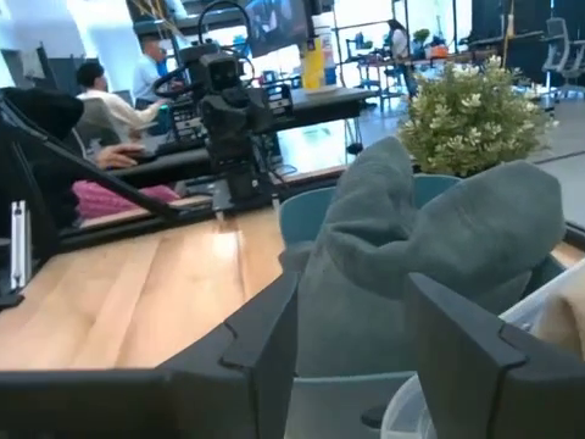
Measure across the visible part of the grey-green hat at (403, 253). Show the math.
Physical size ≈ 20.9 cm
Opposite edges: (285, 263), (558, 242)
Apparent size = sqrt((558 - 285)^2 + (263 - 242)^2) = 274 px
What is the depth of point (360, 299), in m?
0.252
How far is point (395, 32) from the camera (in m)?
4.211
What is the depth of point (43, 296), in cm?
55.2
